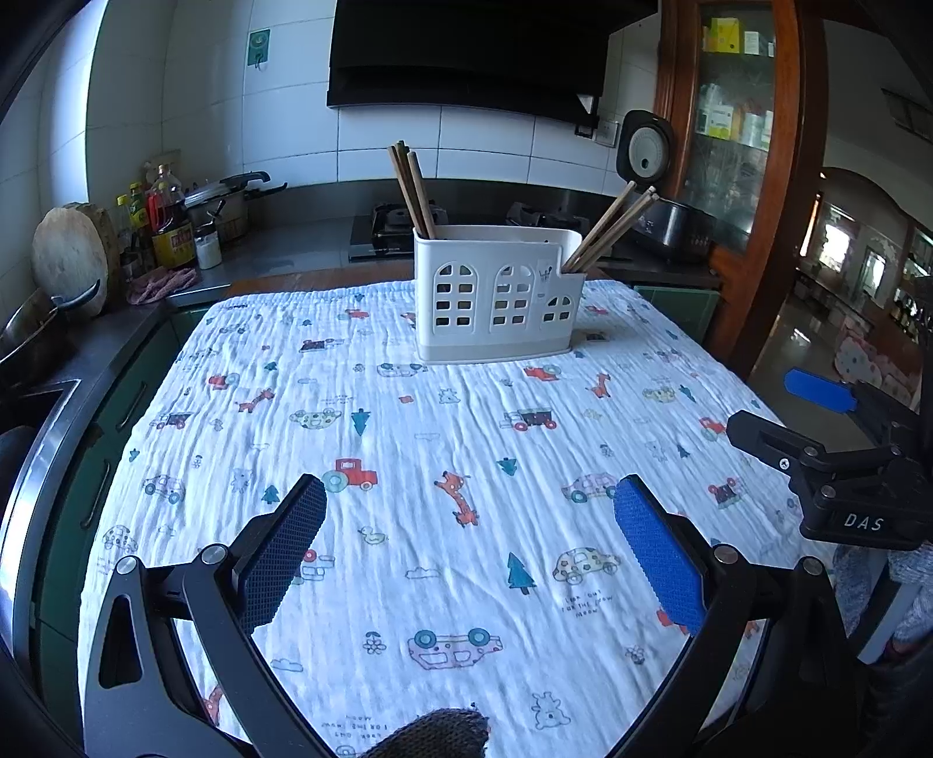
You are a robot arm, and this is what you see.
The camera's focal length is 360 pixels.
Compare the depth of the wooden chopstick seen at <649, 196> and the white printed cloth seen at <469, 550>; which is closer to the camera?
The white printed cloth is nearer.

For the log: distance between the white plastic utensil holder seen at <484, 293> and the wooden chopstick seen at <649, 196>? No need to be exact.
About 0.20 meters apart.

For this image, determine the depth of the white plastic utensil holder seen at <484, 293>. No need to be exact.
Its depth is about 0.36 meters.

